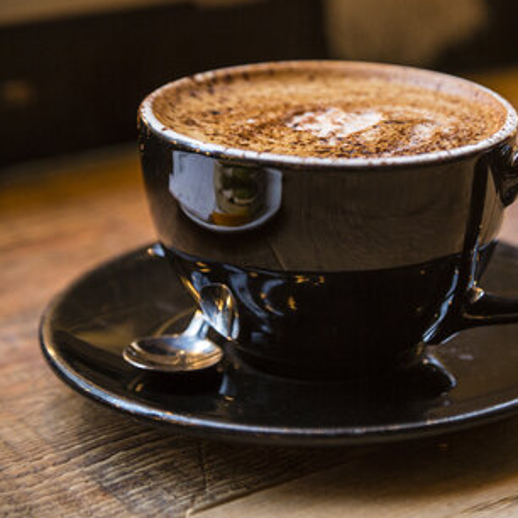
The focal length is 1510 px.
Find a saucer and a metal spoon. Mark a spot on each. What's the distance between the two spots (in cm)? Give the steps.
Saucer: at (315, 407), depth ≈ 39.6 cm
Metal spoon: at (192, 337), depth ≈ 42.2 cm
Gap in the image plane ≈ 4.0 cm
Depth gap = 42.2 − 39.6 = 2.6 cm
Distance = √(gap in the image plane² + depth gap²) = √(4.0² + 2.6²) = 4.8 cm
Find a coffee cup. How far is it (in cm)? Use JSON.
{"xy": [349, 207], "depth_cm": 38.1}
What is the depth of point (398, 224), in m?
0.387
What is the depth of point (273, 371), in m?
0.415
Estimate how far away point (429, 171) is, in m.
0.384
